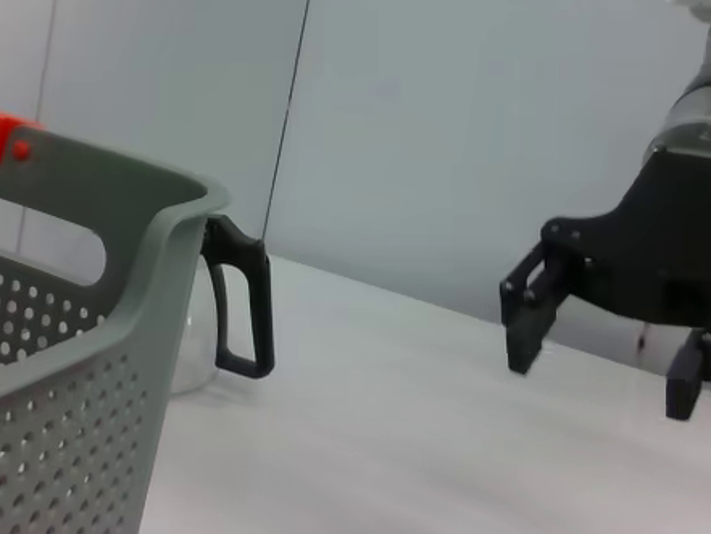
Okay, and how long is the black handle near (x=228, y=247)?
Maybe 10.8 centimetres.
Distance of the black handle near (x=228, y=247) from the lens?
Close to 64.2 centimetres.
